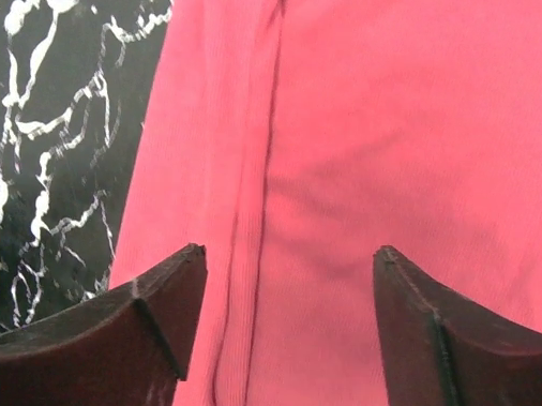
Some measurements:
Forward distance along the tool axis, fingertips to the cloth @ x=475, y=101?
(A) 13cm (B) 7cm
(B) 7cm
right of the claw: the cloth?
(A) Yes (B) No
(A) Yes
